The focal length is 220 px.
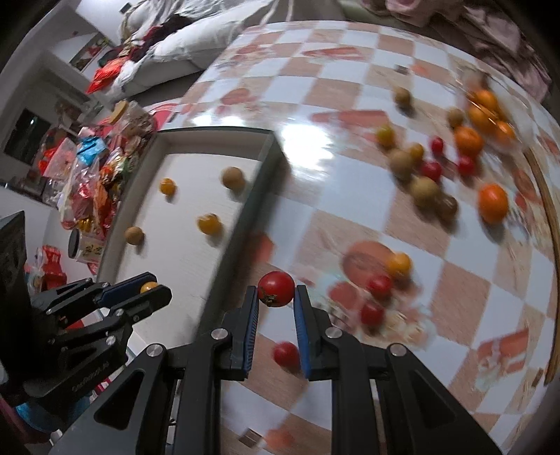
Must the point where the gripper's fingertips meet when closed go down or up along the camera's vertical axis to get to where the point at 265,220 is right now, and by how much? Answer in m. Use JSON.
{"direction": "up", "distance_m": 0.055}

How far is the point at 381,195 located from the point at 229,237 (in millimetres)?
141

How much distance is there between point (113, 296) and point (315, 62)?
0.393 meters

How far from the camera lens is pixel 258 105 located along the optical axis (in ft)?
0.831

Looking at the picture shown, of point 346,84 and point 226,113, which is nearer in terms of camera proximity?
point 346,84

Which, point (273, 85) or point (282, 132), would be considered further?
point (273, 85)

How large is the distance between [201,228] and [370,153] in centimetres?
18.6

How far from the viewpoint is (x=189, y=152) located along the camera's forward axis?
0.890 feet

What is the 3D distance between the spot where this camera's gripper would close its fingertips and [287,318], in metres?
0.064

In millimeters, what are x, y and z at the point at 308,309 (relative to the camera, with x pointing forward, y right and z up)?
(95, 15, -32)

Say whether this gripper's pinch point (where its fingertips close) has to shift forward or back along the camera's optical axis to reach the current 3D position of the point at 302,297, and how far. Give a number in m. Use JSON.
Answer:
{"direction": "back", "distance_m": 0.025}

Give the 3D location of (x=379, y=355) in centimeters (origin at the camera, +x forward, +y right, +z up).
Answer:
(6.6, 4.0, -4.4)

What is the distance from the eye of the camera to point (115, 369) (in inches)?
3.08

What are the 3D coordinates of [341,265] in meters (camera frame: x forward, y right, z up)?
(0.178, 0.057, -0.022)

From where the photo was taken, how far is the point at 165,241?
0.243 m

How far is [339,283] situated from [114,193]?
72.1 centimetres

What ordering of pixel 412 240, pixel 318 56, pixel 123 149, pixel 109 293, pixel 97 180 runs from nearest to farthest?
1. pixel 109 293
2. pixel 412 240
3. pixel 318 56
4. pixel 97 180
5. pixel 123 149

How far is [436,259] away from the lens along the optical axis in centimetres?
15.0

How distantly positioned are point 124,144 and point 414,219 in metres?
0.959

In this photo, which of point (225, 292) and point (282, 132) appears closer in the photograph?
point (225, 292)

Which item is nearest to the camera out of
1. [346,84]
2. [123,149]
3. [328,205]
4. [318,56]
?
[328,205]

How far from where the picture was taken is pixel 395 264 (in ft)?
0.482

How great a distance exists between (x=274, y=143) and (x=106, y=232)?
669 millimetres

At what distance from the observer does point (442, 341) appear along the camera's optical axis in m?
0.130

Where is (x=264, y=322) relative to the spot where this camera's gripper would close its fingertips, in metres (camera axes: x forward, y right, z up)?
(0.059, -0.011, -0.041)

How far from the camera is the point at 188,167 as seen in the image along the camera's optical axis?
0.861ft

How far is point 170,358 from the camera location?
2.60 inches
